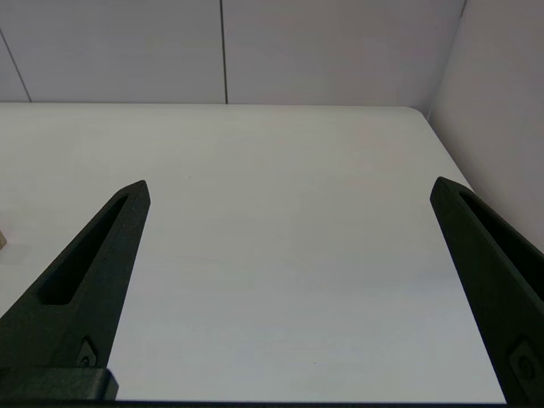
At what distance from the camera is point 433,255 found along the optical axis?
0.40 meters

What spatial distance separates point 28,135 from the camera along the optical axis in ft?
1.96

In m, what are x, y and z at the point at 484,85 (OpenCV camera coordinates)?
(0.297, -0.166, 0.524)

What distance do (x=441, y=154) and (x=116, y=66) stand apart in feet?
1.88

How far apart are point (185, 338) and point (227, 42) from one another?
0.50 metres

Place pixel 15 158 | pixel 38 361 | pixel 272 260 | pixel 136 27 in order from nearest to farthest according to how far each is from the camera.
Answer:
pixel 38 361
pixel 272 260
pixel 15 158
pixel 136 27

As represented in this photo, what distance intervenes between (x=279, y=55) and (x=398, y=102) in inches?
9.51

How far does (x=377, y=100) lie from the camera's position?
691mm

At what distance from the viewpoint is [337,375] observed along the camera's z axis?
0.955 ft

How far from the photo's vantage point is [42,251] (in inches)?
15.41

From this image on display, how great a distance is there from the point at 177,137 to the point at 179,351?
0.38 m

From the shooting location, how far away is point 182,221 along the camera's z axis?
0.43 m

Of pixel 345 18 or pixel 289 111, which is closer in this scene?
pixel 345 18

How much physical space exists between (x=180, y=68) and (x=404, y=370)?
0.59 m

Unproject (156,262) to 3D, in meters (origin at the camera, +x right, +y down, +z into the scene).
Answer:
(-0.123, 0.062, 0.381)

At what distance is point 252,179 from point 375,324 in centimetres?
25.4

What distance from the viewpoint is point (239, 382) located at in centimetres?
28.4

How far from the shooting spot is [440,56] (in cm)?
64.0

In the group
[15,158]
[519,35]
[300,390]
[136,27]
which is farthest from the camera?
[136,27]

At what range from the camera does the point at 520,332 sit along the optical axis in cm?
8.1

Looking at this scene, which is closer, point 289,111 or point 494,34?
point 494,34

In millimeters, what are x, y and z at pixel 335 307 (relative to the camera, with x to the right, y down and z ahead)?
(58, 96, 341)

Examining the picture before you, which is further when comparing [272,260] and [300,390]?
[272,260]
